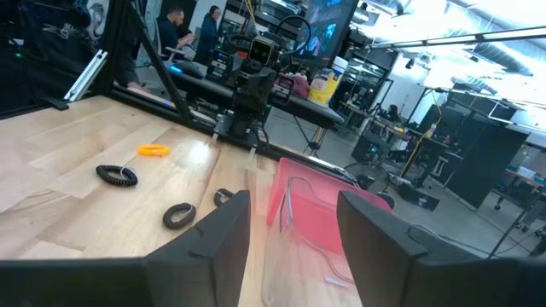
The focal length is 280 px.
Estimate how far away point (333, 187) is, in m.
0.616
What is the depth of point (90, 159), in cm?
42.8
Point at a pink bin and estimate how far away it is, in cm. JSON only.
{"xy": [313, 183], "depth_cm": 61.3}
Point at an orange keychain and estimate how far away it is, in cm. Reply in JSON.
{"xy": [148, 149], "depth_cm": 52.4}
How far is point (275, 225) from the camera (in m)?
0.445
